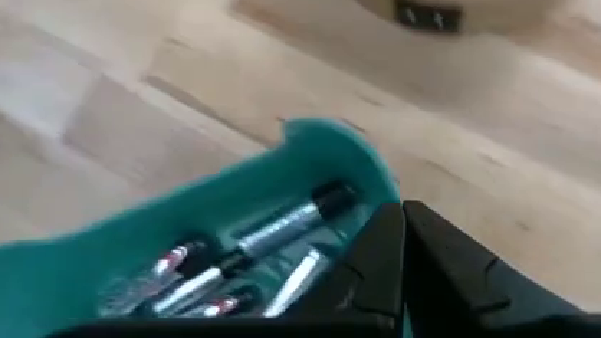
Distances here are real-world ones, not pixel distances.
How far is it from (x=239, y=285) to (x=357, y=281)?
0.475 ft

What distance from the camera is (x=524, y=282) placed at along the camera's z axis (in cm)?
6.4

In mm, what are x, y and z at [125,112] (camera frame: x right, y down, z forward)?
(-81, -27, 232)

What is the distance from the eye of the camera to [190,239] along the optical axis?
0.687ft

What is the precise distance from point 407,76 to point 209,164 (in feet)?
0.320

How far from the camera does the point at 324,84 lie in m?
0.209

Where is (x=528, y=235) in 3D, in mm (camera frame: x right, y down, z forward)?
(93, 27, 182)

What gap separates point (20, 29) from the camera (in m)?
0.251

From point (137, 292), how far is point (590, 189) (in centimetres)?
19.5

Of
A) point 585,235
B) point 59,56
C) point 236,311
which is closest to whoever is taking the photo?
point 585,235

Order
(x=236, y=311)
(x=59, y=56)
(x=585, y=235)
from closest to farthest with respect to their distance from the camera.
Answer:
(x=585, y=235) → (x=236, y=311) → (x=59, y=56)

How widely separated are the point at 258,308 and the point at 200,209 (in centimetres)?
4.8

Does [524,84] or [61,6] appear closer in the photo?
[524,84]

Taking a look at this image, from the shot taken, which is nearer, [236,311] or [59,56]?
[236,311]

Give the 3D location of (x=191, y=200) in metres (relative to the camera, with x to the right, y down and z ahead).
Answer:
(-0.044, 0.013, 0.204)

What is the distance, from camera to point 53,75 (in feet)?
0.799

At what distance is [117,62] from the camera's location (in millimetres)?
236

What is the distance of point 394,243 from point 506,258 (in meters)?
0.126

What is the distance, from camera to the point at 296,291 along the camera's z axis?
0.197m

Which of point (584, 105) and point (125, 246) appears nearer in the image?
point (584, 105)

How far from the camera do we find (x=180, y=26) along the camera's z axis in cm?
23.0

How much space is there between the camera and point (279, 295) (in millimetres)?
198

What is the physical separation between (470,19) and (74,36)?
19.2 centimetres
